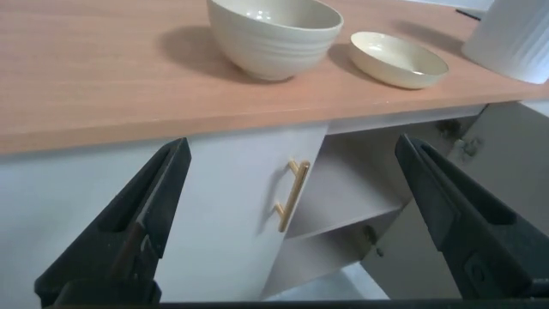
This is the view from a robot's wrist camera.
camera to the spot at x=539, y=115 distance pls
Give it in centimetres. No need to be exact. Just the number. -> 43
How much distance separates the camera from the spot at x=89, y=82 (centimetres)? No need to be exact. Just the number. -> 21
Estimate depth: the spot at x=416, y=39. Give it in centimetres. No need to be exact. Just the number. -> 55
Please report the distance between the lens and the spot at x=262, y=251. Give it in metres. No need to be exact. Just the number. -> 0.50
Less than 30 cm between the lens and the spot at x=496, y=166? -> No.
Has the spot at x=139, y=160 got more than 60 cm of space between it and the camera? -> No.
